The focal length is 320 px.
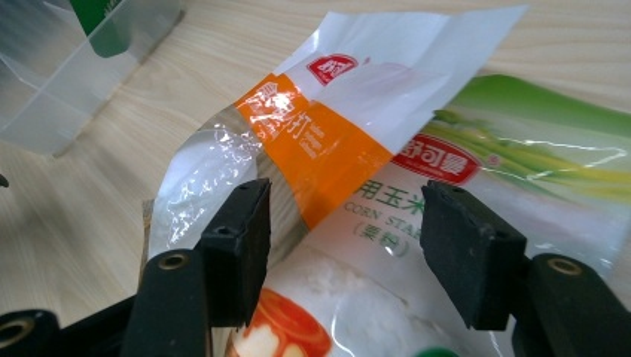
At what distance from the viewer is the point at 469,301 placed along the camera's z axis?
0.244 ft

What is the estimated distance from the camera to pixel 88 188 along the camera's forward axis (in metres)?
0.28

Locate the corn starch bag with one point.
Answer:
[521, 194]

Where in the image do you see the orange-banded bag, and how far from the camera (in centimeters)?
[298, 140], 15.2 centimeters

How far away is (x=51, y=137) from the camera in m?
0.31

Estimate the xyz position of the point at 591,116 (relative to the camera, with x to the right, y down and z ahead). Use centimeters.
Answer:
(12.5, -2.8, 14.5)

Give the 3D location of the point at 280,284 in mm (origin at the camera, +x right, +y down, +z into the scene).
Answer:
(-13, 41, 124)

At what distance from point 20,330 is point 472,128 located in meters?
0.17

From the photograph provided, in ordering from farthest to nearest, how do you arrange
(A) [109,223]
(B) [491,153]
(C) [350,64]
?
(A) [109,223], (C) [350,64], (B) [491,153]

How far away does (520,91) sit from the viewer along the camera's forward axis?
16.2 centimetres

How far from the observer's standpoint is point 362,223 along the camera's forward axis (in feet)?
0.43

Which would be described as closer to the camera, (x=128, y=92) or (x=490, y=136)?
(x=490, y=136)

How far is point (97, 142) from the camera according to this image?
1.024ft

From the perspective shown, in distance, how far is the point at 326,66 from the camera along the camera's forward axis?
195 mm

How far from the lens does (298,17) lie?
27.0 centimetres

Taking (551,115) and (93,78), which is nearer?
(551,115)

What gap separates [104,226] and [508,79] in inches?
11.47

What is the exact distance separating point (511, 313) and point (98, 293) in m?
0.25

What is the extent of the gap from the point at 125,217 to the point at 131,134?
0.09 metres
